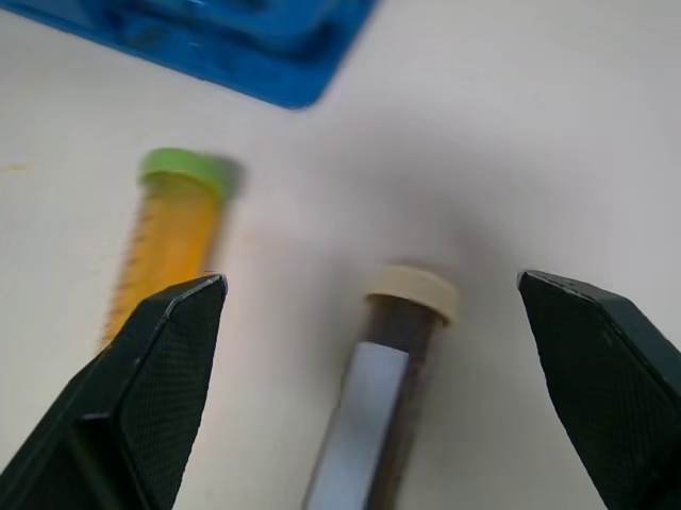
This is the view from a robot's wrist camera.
Looking at this photo, what's the depth of the point at (566, 411)? (in inches) approx. 3.1 in
How far from the camera would you say the point at (97, 414) is? (in inches) approx. 2.2 in
Q: distance between the point at (97, 414) and the point at (566, 411)? (in inches) approx. 3.1 in
